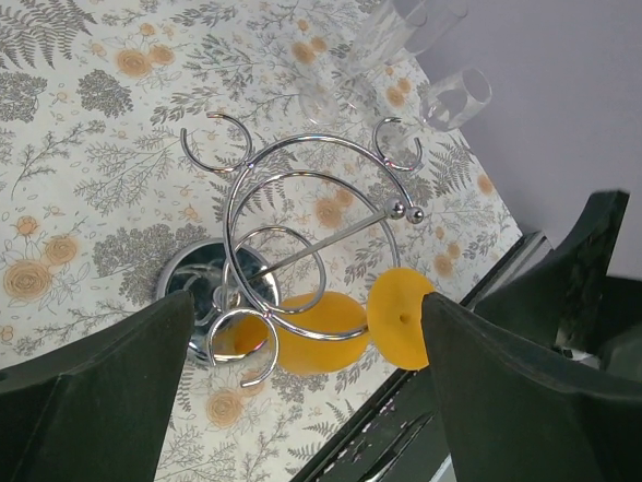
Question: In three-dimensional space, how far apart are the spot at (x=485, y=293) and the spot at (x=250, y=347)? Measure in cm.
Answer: 43.7 centimetres

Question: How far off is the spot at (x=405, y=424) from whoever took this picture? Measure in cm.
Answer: 57.6 centimetres

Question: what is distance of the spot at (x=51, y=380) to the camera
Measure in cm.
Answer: 7.1 centimetres

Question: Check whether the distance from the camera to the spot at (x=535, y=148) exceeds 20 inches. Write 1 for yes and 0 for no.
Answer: 1

